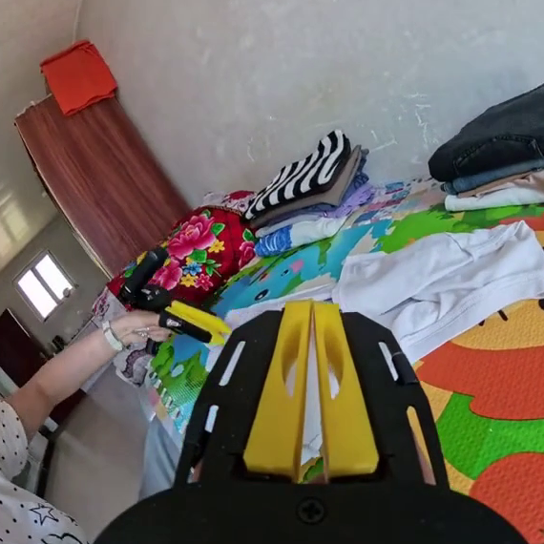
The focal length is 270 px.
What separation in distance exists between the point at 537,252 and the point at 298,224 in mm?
870

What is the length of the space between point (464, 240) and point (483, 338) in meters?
0.16

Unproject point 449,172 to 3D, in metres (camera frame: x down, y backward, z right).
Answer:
(-0.260, -0.549, 0.424)

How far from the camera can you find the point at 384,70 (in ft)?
2.66

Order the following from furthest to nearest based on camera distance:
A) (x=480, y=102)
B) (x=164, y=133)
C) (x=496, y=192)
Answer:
(x=164, y=133), (x=480, y=102), (x=496, y=192)

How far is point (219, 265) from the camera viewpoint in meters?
1.34

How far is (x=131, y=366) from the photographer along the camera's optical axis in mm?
1103

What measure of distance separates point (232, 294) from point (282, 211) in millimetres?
398

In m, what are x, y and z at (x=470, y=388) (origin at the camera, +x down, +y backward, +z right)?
(0.126, -0.225, 0.219)

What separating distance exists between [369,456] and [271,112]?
1473mm

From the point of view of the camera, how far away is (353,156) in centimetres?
104.1

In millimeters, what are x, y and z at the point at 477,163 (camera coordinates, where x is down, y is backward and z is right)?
(-266, -476, 457)

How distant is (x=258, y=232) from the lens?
1.27 m

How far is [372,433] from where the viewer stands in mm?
58

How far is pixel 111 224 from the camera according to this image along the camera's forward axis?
6.326ft

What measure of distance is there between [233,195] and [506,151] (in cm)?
146.6

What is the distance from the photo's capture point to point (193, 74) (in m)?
1.36

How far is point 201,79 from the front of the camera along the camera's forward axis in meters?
1.35

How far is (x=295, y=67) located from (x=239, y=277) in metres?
1.00

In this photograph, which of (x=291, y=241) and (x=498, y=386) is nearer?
(x=498, y=386)

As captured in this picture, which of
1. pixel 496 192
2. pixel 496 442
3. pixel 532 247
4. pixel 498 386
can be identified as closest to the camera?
pixel 496 442

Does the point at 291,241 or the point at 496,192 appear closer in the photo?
the point at 496,192

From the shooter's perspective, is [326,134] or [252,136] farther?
[252,136]
